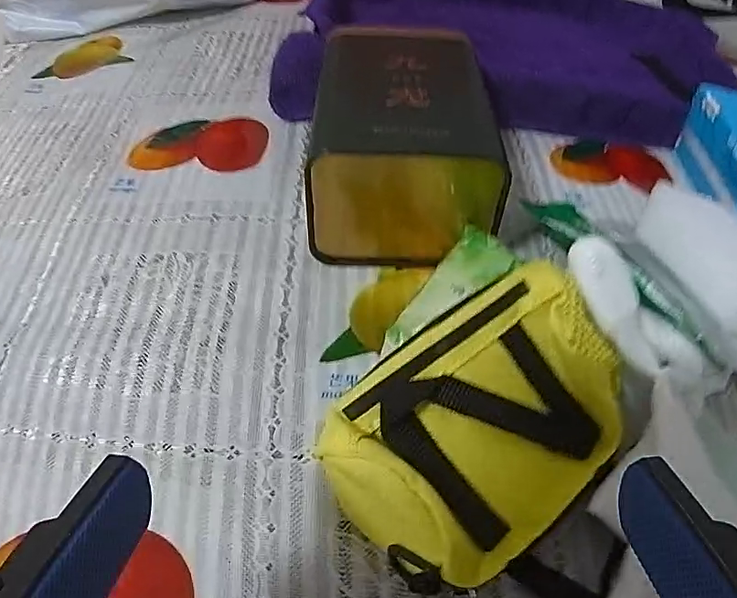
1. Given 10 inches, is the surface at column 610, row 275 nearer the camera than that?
Yes.
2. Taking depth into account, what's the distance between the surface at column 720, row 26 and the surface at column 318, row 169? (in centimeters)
48.0 centimeters.
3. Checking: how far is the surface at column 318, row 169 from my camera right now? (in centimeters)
21.0 centimeters.
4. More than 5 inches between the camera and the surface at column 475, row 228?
Yes.
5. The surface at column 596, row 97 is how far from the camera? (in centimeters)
30.3 centimeters.
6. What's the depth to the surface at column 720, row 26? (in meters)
0.427 meters.
